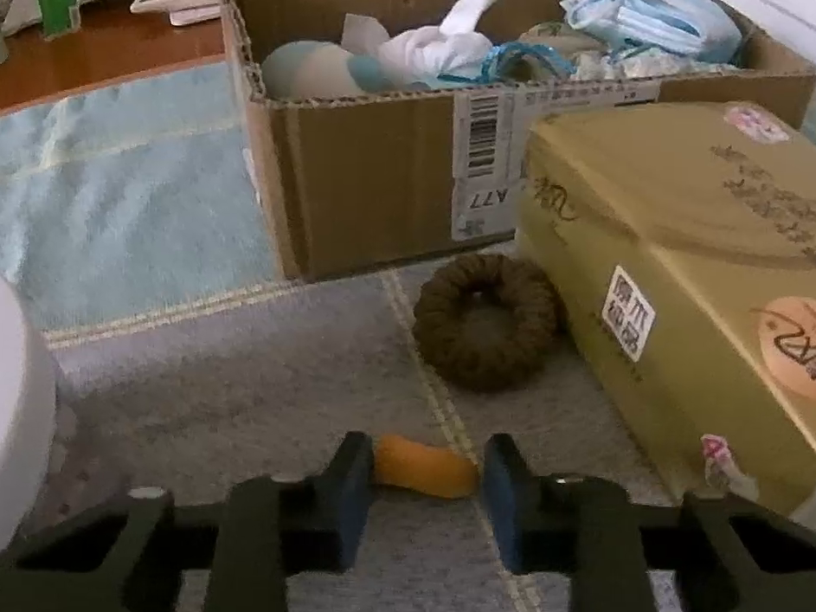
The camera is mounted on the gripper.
Suppose the dark brown scrunchie leans over sideways onto the gold tissue pack. Which side of the dark brown scrunchie should be propped, left or right, camera's view?
[A] left [B] right
Answer:
[B] right
Suppose the gold tissue pack stays put and the dark brown scrunchie is blown away from it. Would the dark brown scrunchie drift to the right in the photo?
[A] yes [B] no
Answer:
[B] no
